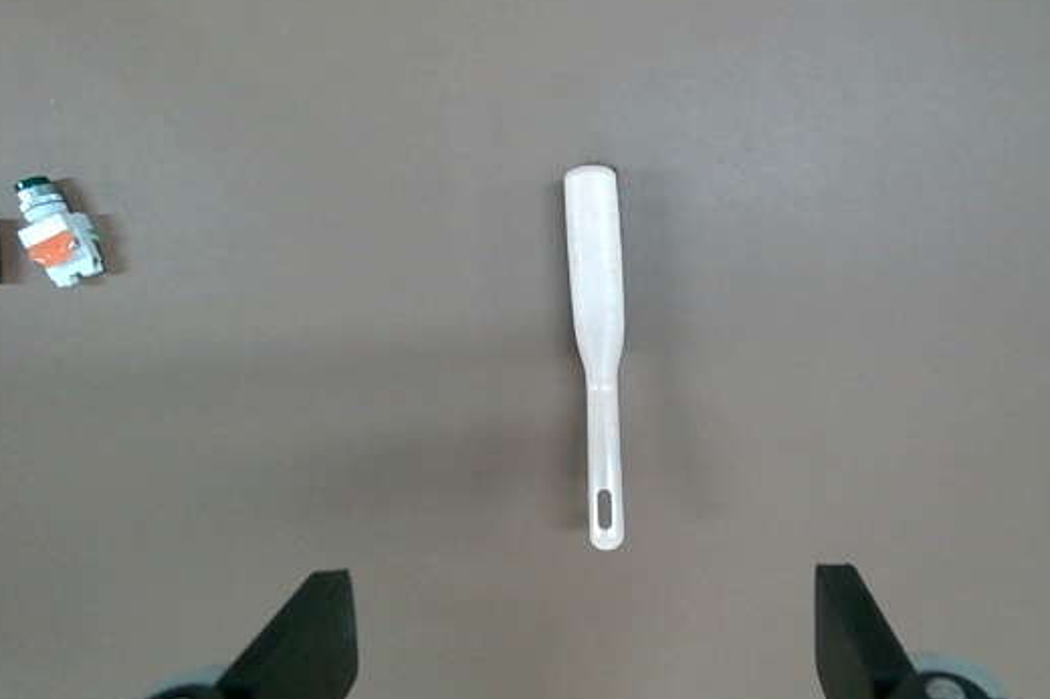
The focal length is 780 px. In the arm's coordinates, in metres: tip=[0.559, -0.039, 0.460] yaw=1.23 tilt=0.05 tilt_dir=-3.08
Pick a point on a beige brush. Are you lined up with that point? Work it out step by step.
Beige brush: at (598, 314)
Where the gripper would land: (629, 329)
Gap right in the picture ≈ -0.021 m
Gap up in the picture ≈ 0.017 m
Picture right, in the arm's axes = (cos(yaw), sin(yaw)) = (cos(1.23), sin(1.23)) = (0.334, 0.942)
Picture up, in the arm's axes = (-sin(yaw), cos(yaw)) = (-0.942, 0.334)
Move = gap right × picture right + gap up × picture up = -0.021 × (0.334, 0.942) + 0.017 × (-0.942, 0.334) = (-0.023, -0.014) m
New position = tip + move = (0.559, -0.039) + (-0.023, -0.014) = (0.536, -0.053) m
Length of the move = √((-0.023)² + (-0.014)²) = 0.027 m
Lined up (within 0.02 m)? 0.027 ≥ 0.02, so no
